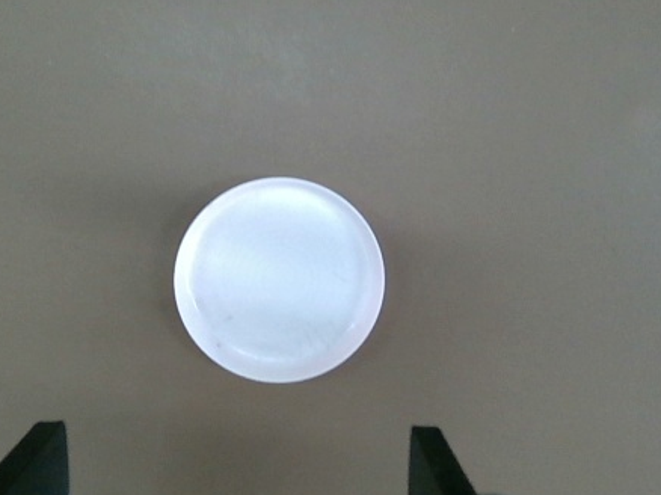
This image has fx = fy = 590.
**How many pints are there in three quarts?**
Six pints.

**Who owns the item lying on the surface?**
Can't tell from the photo.

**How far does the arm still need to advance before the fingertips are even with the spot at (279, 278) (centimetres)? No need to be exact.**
36 cm

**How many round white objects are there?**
Just one.

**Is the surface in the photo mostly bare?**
Yes, it's mostly bare.

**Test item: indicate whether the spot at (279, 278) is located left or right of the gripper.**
right

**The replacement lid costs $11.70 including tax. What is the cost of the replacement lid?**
$11.70

